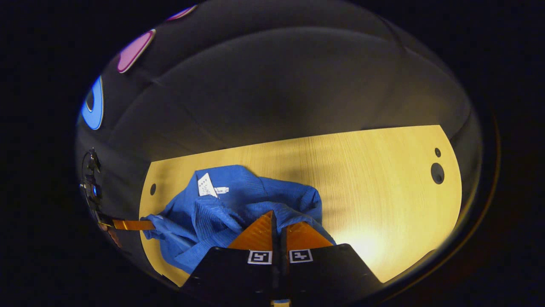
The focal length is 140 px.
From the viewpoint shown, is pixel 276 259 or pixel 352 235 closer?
pixel 276 259

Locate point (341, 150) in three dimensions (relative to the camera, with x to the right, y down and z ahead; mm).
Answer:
(142, -15, 262)

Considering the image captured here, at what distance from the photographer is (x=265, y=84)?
0.178 m

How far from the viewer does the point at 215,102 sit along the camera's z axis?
0.693ft

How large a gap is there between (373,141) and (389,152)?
0.164ft

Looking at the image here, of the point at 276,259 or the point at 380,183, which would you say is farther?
the point at 380,183

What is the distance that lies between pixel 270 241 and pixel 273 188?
169 millimetres

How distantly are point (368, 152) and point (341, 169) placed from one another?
3.12 inches

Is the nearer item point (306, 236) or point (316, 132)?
point (306, 236)

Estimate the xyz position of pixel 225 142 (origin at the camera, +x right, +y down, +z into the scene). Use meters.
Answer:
(-0.126, -0.043, 0.340)

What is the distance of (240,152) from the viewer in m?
0.343

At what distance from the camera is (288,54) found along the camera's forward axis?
12.6 centimetres

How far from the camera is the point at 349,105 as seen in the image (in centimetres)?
20.6

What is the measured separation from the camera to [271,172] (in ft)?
0.933

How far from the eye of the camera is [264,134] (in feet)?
1.013

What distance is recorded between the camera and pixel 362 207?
0.189 metres

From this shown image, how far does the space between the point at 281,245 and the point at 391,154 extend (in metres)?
0.296

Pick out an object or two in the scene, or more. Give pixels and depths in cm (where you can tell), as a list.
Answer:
- table [374, 192]: 19.4 cm
- garment [221, 204]
